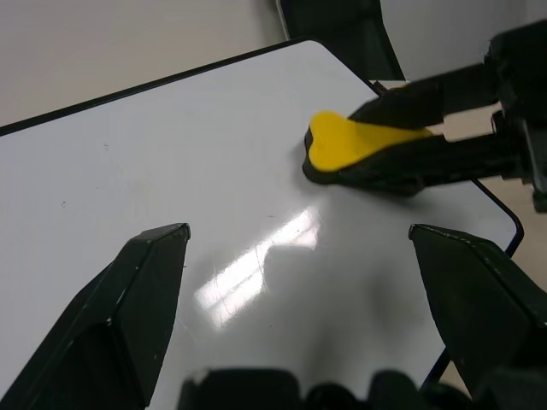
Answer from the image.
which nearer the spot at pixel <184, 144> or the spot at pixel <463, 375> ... spot at pixel <463, 375>
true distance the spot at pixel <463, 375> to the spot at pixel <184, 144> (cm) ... 14
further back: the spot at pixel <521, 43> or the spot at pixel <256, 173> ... spot at pixel <256, 173>
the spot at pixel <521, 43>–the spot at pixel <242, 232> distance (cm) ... 13
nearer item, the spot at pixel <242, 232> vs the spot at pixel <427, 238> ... spot at pixel <427, 238>
